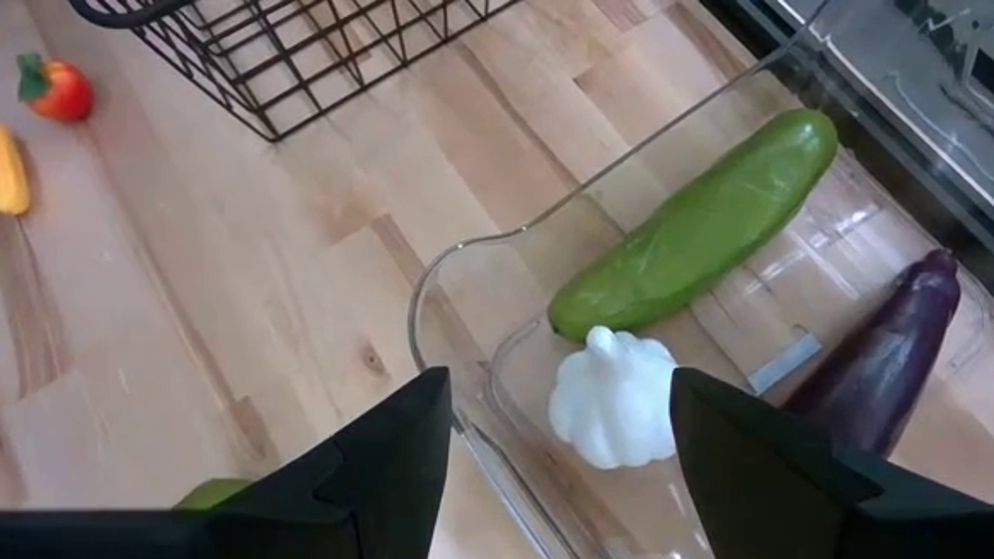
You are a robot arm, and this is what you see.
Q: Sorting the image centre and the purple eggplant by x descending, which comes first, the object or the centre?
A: The object
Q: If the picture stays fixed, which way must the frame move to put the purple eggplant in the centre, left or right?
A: Right
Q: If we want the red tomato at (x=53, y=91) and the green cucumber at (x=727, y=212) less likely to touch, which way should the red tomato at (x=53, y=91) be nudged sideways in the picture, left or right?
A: Left
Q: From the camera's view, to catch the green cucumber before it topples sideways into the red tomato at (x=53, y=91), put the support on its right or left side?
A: Left
